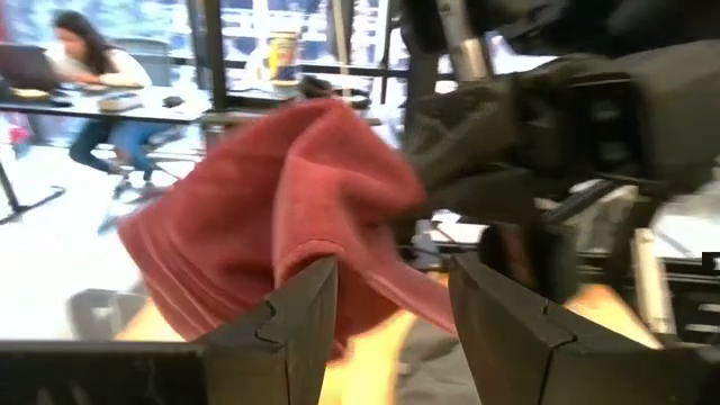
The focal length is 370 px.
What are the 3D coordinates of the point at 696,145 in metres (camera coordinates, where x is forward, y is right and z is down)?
(0.144, 0.133, -0.024)

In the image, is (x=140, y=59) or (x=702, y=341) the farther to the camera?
(x=140, y=59)

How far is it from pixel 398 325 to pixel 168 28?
3185 millimetres

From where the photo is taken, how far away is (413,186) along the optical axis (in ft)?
0.526

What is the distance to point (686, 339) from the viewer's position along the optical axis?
637 mm

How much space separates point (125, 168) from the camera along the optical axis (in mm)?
2441

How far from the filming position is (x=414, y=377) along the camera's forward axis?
0.377m

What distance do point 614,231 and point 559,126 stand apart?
53.3 cm

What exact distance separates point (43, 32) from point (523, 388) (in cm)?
357.6

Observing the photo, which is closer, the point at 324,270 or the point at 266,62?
the point at 324,270

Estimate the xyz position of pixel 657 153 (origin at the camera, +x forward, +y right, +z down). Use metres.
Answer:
(0.145, 0.118, -0.021)

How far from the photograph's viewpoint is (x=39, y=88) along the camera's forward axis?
1809 mm

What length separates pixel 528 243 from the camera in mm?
203

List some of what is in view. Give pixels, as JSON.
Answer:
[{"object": "red hat", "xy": [281, 214]}]

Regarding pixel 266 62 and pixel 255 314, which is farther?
pixel 266 62

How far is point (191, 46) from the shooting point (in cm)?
287.8

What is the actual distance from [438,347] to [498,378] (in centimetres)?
36.3

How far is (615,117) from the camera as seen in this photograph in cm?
15.5
